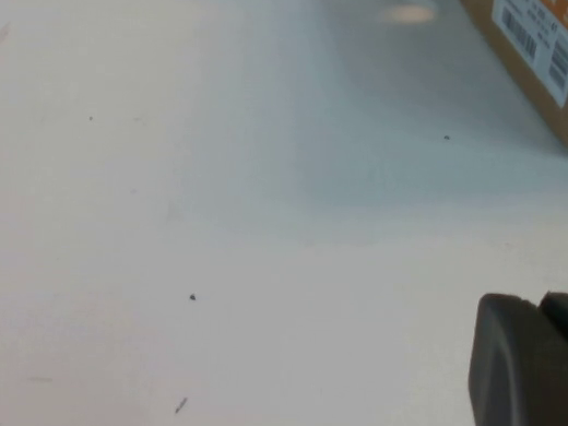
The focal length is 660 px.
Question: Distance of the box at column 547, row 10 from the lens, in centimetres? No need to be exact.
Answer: 36 cm

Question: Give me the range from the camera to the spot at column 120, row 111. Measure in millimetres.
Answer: 389 mm

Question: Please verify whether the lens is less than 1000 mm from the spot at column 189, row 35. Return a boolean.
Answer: True

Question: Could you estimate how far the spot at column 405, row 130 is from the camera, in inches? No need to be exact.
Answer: 14 in

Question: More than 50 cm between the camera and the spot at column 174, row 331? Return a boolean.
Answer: False

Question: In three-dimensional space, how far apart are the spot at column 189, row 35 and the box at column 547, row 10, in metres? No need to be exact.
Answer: 0.23 m

